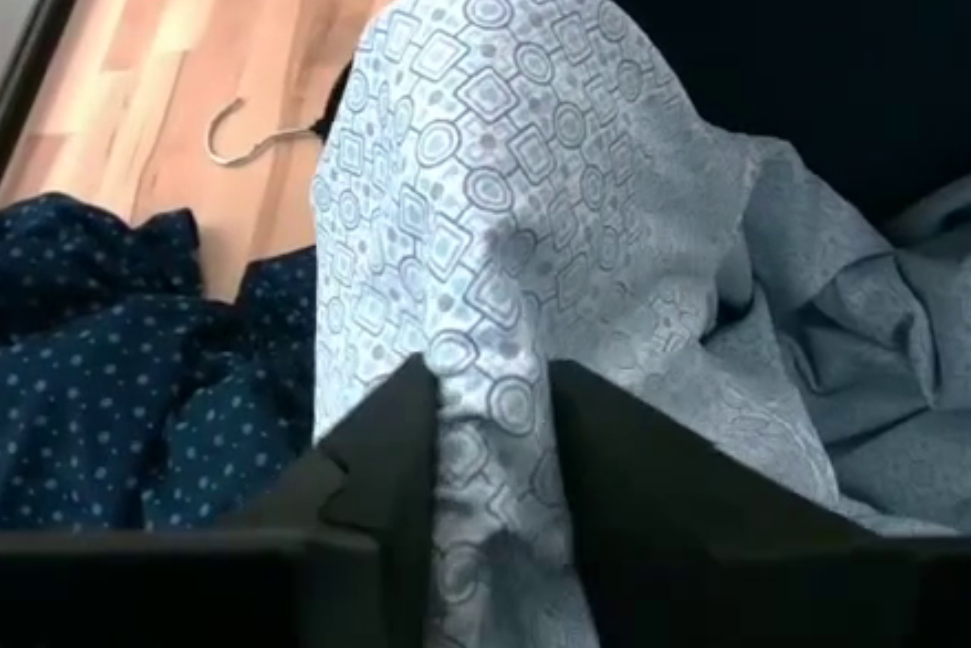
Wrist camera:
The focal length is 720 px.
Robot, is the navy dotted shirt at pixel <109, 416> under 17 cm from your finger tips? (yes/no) No
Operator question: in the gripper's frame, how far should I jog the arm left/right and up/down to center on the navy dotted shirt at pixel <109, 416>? 16.0 cm to the left; 12.7 cm down
